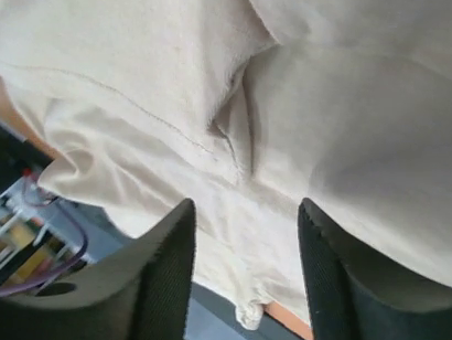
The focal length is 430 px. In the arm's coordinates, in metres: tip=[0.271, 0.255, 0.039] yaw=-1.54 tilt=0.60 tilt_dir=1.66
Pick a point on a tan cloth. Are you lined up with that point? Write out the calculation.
Tan cloth: at (384, 54)
Spot straight below the gripper: (281, 165)
Gap right in the picture ≈ 0.026 m
Gap up in the picture ≈ 0.065 m
Picture right, in the arm's axes = (cos(yaw), sin(yaw)) = (cos(-1.54), sin(-1.54)) = (0.031, -1.000)
Picture up, in the arm's axes = (-sin(yaw), cos(yaw)) = (1.000, 0.031)
Move = gap right × picture right + gap up × picture up = 0.026 × (0.031, -1.000) + 0.065 × (1.000, 0.031) = (0.066, -0.024) m
Goal = tip + move = (0.271, 0.255) + (0.066, -0.024) = (0.337, 0.231) m
Length of the move = √(0.066² + (-0.024)²) = 0.070 m
Lined up (within 0.02 m)? 0.070 ≥ 0.02, so no
